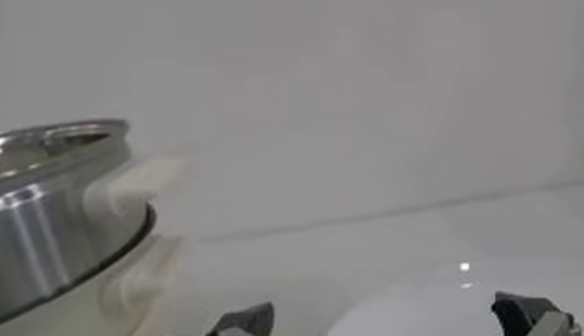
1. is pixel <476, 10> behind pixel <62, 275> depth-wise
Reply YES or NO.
YES
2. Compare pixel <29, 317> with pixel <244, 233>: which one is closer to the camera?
Pixel <29, 317> is closer.
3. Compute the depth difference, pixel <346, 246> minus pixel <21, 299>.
Pixel <346, 246> is 0.368 m farther back.
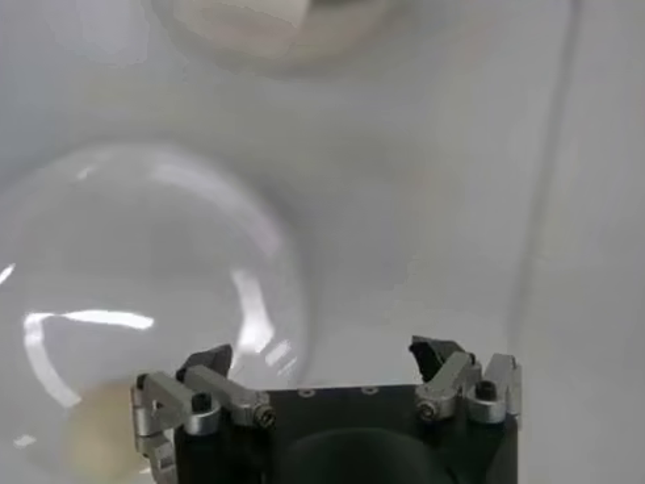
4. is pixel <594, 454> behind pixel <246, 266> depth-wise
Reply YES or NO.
YES
